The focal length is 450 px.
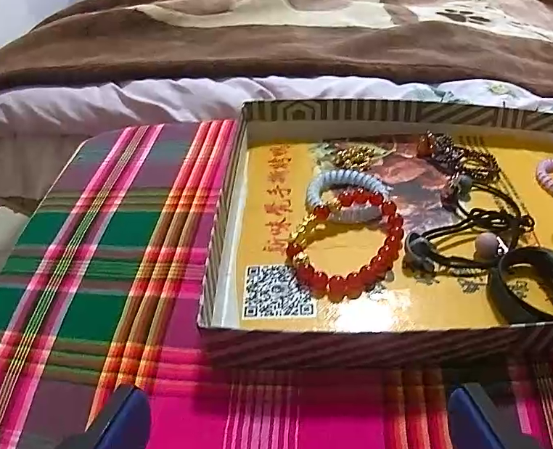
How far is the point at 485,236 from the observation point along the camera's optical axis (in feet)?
0.81

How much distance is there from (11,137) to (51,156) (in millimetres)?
77

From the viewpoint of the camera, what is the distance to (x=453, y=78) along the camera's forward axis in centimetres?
61.2

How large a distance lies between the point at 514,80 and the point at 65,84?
0.70 m

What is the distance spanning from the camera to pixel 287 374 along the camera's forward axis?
206 millimetres

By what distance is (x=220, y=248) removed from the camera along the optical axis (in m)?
0.25

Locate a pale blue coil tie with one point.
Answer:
[344,188]

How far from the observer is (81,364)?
0.701ft

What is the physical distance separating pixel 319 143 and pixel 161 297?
18.9cm

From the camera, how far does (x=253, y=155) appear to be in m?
0.36

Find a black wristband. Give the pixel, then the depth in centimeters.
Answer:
(543, 286), 23.2 centimeters

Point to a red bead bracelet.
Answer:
(351, 243)

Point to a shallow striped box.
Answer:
(453,344)

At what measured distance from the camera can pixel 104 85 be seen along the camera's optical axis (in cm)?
59.4

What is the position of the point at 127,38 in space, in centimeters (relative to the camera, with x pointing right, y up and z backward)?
(-26.6, 33.5, -71.6)

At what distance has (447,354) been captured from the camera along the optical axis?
7.64 inches

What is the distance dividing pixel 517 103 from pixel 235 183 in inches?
17.77

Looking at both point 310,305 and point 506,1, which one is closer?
point 310,305

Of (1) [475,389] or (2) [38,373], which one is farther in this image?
(2) [38,373]

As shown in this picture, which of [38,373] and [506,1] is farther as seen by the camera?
[506,1]

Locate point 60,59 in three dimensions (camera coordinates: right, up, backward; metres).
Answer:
(-0.350, 0.274, -0.630)

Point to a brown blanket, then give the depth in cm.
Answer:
(344, 29), 78.5 cm
